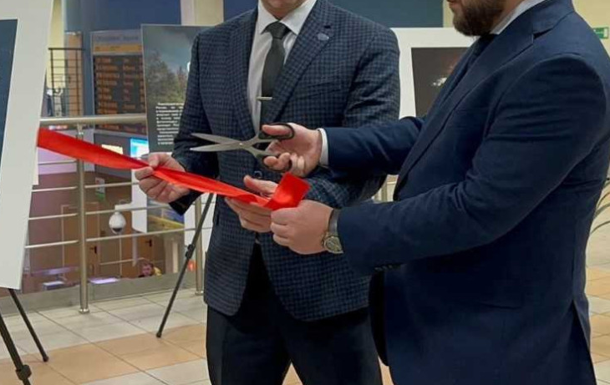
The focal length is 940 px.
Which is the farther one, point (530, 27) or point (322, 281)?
point (322, 281)

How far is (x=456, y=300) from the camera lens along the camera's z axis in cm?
153

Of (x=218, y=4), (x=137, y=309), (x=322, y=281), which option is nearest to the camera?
(x=322, y=281)

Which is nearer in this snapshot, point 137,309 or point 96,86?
point 137,309

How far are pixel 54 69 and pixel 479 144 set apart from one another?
16000 millimetres

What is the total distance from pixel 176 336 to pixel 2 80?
2.58 m

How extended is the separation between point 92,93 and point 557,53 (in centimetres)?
1489

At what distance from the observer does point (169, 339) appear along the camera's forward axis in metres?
4.70

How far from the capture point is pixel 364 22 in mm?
2017

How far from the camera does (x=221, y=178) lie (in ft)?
6.92

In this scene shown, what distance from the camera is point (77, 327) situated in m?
4.94

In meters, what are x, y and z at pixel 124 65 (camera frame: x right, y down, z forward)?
(-2.67, -1.88, 13.90)

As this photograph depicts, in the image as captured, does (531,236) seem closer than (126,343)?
Yes

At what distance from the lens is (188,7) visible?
44.2 ft

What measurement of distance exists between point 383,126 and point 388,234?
44 cm

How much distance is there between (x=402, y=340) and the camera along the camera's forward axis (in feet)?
5.30

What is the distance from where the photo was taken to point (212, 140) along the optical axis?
1.89 metres

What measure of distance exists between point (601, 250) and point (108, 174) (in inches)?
366

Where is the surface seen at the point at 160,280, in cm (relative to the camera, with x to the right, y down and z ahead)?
(-87, 53, 572)

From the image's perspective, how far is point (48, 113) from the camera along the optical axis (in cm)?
1482

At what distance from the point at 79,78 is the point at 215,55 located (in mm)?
14665

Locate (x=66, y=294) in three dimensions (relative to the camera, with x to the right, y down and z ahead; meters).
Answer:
(-1.35, 0.58, 5.40)

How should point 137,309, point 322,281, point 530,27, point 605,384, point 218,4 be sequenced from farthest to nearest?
point 218,4, point 137,309, point 605,384, point 322,281, point 530,27
